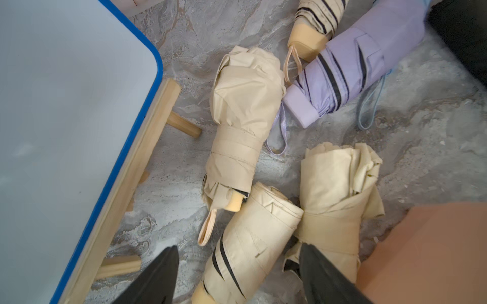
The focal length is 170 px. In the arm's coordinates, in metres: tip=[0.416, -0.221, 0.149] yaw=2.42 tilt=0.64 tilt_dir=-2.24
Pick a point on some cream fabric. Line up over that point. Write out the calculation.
Cream fabric: at (338, 193)
Where the gripper would land: (242, 219)
Offset right in the picture ≈ 0.099 m
Offset up in the picture ≈ 0.026 m
Picture right, in the arm's axes = (cos(yaw), sin(yaw)) = (cos(2.42), sin(2.42)) = (-0.751, 0.661)
Picture up, in the arm's axes = (-sin(yaw), cos(yaw)) = (-0.661, -0.751)
Move = offset right · picture right + offset up · picture up = 0.099 · (-0.751, 0.661) + 0.026 · (-0.661, -0.751) = (-0.092, 0.046) m
Target = tip + move = (0.416, -0.221) + (-0.092, 0.046) = (0.324, -0.175) m
Length of the move = √((-0.092)² + 0.046²) = 0.103 m
Lined up before the move (within 0.02 m)? 0.103 ≥ 0.02, so no
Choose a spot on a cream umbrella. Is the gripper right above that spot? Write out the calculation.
Cream umbrella: at (249, 90)
Where the gripper would land: (242, 219)
Offset right in the picture ≈ 0.010 m
Offset up in the picture ≈ 0.126 m
Picture right, in the arm's axes = (cos(yaw), sin(yaw)) = (cos(2.42), sin(2.42)) = (-0.751, 0.661)
Picture up, in the arm's axes = (-sin(yaw), cos(yaw)) = (-0.661, -0.751)
Move = offset right · picture right + offset up · picture up = 0.010 · (-0.751, 0.661) + 0.126 · (-0.661, -0.751) = (-0.091, -0.088) m
Target = tip + move = (0.416, -0.221) + (-0.091, -0.088) = (0.325, -0.309) m
Length of the move = √((-0.091)² + (-0.088)²) = 0.127 m
Lined up (within 0.02 m)? 0.127 ≥ 0.02, so no
